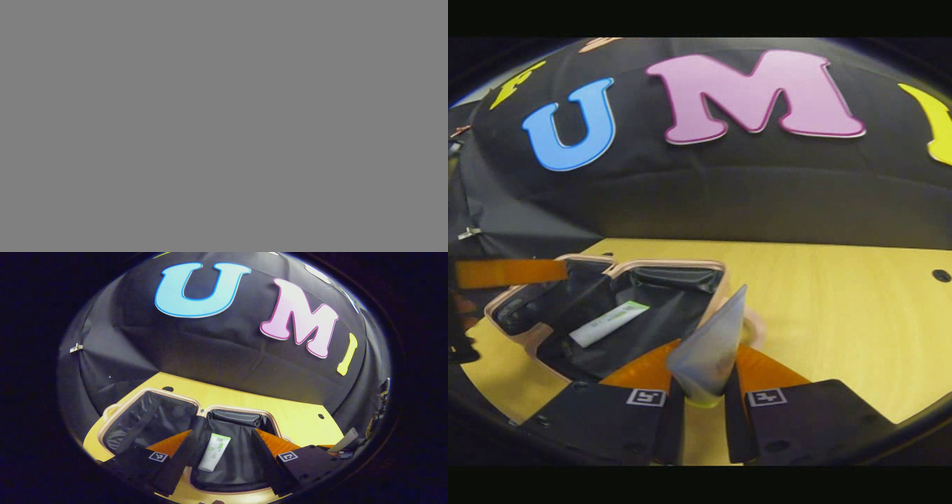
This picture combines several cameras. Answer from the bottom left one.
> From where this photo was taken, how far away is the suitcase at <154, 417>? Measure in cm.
It's roughly 27.3 cm from the lens.
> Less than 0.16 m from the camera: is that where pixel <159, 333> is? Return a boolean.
false
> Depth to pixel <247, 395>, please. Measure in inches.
Maybe 21.2 in.
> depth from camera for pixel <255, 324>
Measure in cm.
32.0 cm.
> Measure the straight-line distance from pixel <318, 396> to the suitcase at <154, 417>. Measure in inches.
Best guess: 32.1 in.
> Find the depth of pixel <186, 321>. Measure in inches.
Estimated at 12.6 in.
